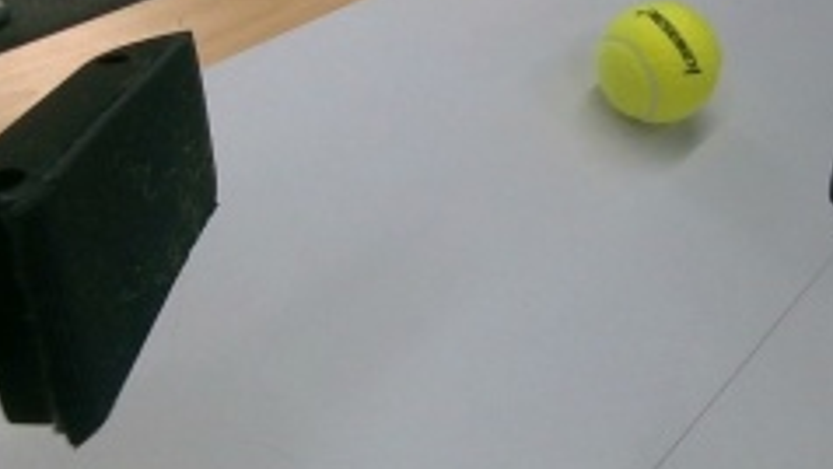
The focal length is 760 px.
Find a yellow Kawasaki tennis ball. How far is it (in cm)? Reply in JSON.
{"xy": [659, 54], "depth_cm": 38.6}
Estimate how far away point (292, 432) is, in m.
0.280
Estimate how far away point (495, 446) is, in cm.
28.7
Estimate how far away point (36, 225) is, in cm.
6.5
